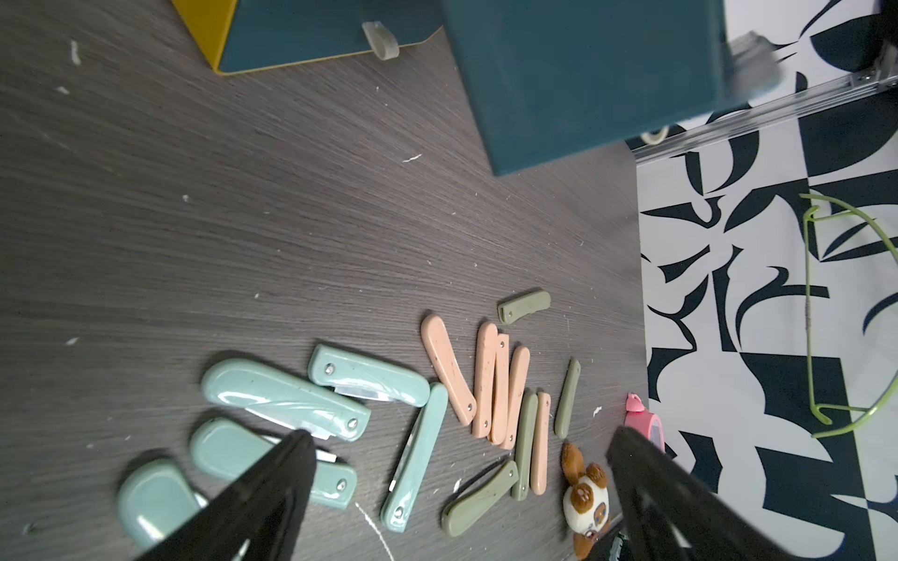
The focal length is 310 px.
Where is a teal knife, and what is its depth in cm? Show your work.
Position in the image: (241, 382)
Opposite edges: (206, 373), (365, 426)
Apparent span = sqrt((365 - 206)**2 + (426 - 373)**2) = 168 px
True span ~ 9.6 cm
Distance = focal length * true span / apparent span = 310 * 9.6 / 168 = 17.7 cm
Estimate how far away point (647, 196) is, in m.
0.829
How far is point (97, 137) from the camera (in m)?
0.142
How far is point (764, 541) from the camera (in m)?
0.056
